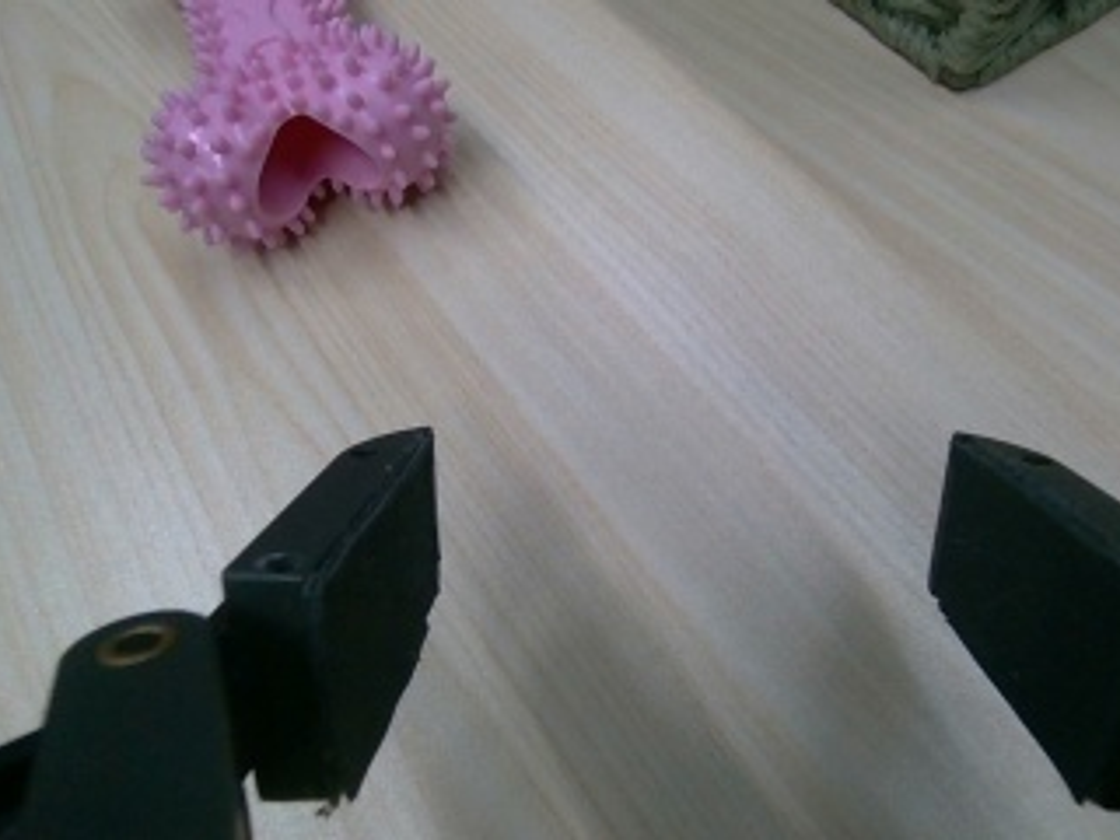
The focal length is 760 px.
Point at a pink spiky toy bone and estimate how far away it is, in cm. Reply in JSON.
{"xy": [309, 113], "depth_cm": 14.0}
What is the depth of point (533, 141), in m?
0.168
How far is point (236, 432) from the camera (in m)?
0.141
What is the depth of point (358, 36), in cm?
14.4
